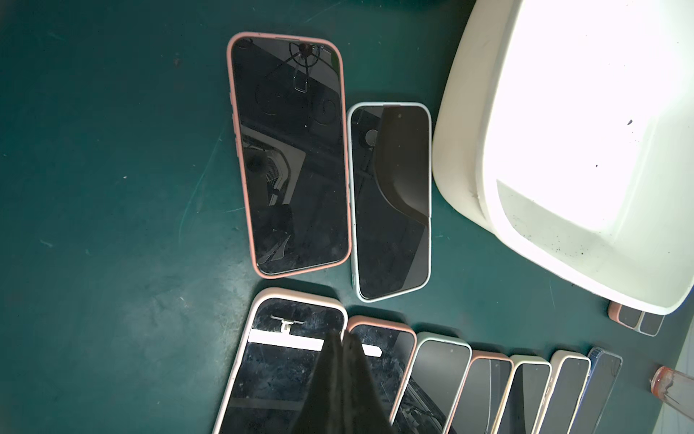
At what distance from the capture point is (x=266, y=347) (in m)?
0.178

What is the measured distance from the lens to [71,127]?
0.428 ft

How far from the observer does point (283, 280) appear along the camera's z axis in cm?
18.2

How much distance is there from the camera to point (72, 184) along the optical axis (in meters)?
0.134

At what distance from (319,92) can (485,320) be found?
27.3 centimetres

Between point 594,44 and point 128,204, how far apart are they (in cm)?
43.0

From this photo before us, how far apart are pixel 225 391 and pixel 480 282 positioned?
0.811ft

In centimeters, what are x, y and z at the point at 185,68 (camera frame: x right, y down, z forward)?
(-9.4, -7.9, 14.4)

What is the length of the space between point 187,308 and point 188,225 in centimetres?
5.3

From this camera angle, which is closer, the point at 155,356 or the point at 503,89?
the point at 503,89

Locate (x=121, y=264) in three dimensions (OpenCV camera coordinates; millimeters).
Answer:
(-134, 31, 146)

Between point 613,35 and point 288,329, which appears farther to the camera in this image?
point 613,35

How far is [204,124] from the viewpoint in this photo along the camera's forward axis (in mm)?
151

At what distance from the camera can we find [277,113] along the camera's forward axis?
162mm

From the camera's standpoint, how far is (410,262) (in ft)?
0.698

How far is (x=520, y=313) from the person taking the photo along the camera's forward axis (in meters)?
0.283

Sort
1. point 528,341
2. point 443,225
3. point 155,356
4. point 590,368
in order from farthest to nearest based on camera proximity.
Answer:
point 590,368 > point 528,341 > point 443,225 > point 155,356
